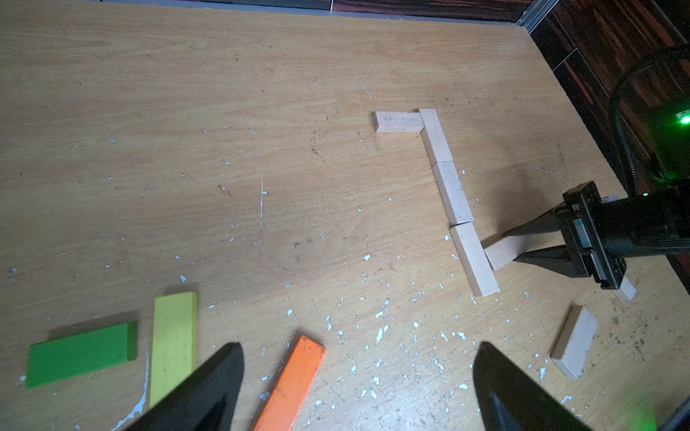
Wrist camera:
Find the gripper displacement, left-right and up-down in the camera view, that aligns it with the orange block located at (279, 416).
6.5 cm left, 15.1 cm down
Lateral offset, tool tip to the plain plank located at (468, 246)?
15.3 cm right
what's the forward distance to the green plank located at (99, 347) from the fingertips along the gripper's pointing direction
roughly 6.7 cm
